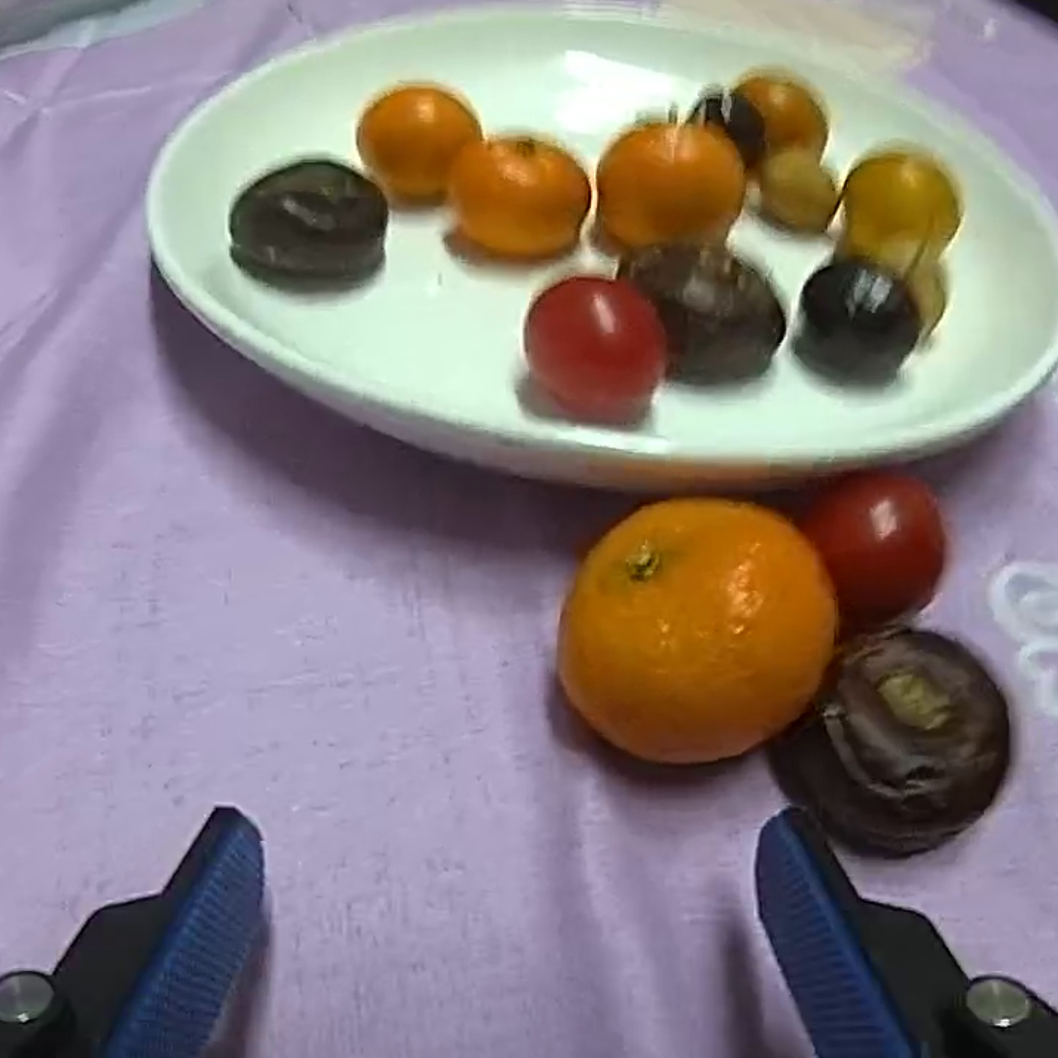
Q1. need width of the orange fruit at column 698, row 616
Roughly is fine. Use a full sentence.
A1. From the image, the width of the orange fruit at column 698, row 616 is estimated at 4 centimeters.

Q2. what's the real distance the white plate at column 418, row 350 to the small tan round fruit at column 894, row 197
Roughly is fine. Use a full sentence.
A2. Measured point to point, the white plate at column 418, row 350 and the small tan round fruit at column 894, row 197 are 14 centimeters apart.

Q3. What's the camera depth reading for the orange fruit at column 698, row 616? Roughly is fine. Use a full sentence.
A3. In this image, the depth of the orange fruit at column 698, row 616 is roughly 13 centimeters.

